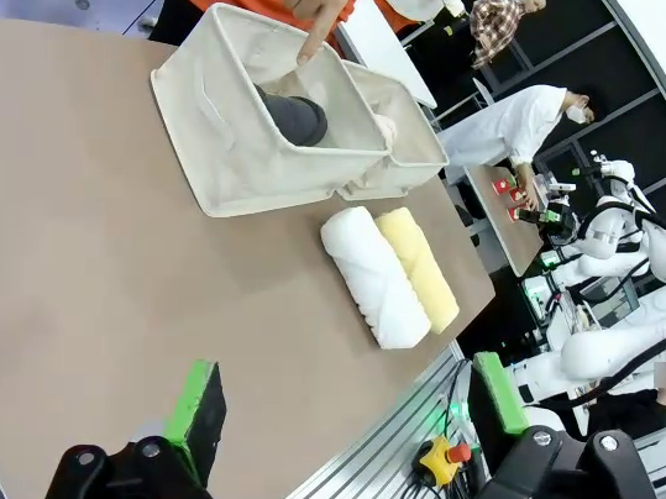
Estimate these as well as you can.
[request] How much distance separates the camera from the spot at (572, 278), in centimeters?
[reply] It's about 190.7 cm away.
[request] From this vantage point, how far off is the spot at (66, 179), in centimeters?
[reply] About 37.6 cm.
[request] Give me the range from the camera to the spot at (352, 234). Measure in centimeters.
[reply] Roughly 61.4 cm from the viewpoint.
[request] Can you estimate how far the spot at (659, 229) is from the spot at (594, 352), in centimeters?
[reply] 39.2 cm
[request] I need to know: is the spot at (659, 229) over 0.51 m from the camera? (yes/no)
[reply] yes
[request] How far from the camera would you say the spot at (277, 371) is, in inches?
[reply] That's 19.1 in.
